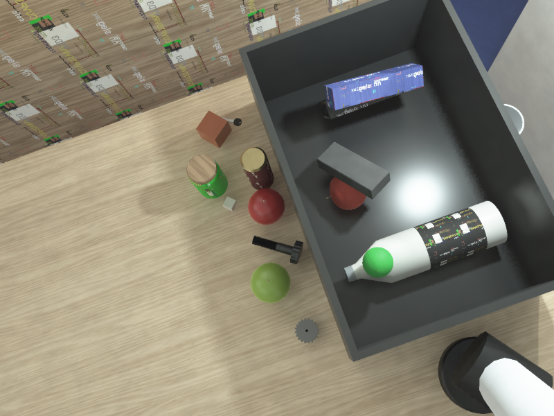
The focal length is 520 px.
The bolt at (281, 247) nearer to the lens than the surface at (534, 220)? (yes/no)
no

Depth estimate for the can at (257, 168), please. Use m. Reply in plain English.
Looking through the camera, the can at (257, 168) is about 1.009 metres away.

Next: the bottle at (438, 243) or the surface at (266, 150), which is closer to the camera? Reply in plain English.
In the depth comparison of the bottle at (438, 243) and the surface at (266, 150), the closer one is the bottle at (438, 243).

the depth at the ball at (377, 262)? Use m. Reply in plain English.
Judging by eye, the ball at (377, 262) is 0.934 metres from the camera.

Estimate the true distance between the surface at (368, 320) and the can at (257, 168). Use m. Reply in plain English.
A straight line from the surface at (368, 320) to the can at (257, 168) would be 0.377 metres long.

